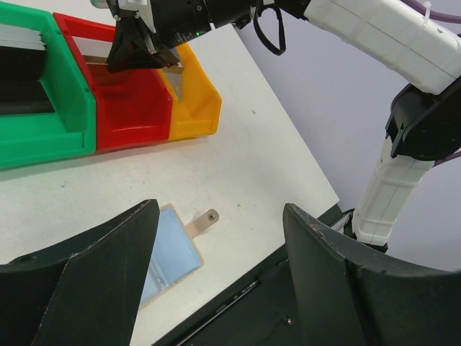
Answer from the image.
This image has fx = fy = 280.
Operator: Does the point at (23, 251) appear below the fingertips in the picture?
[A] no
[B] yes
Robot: B
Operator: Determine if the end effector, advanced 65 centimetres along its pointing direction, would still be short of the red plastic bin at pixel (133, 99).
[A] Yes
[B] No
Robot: B
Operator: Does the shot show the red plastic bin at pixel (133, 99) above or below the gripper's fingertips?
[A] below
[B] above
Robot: B
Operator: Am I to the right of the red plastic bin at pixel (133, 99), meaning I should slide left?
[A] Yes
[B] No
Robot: A
